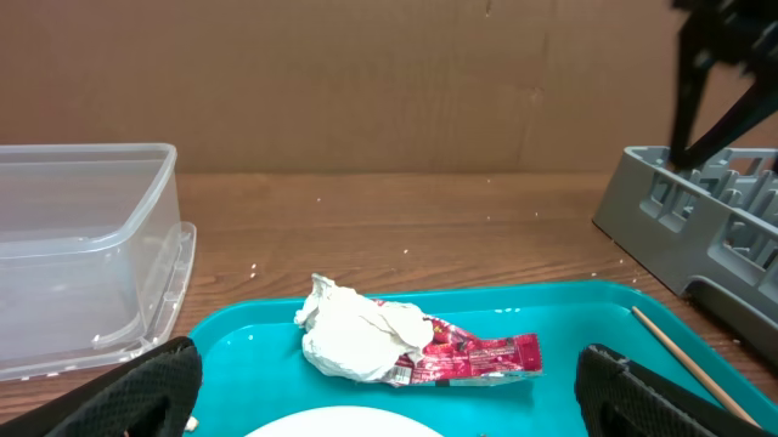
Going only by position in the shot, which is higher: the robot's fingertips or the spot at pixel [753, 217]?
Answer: The spot at pixel [753, 217].
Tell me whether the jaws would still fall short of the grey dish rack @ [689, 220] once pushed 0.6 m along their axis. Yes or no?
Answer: No.
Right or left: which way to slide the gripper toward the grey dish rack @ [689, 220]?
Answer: Right.
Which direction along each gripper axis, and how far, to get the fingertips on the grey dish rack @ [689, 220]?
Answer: Right: 0.300 m, down: 0.101 m and forward: 0.282 m.
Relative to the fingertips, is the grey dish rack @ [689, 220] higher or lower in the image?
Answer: Higher.
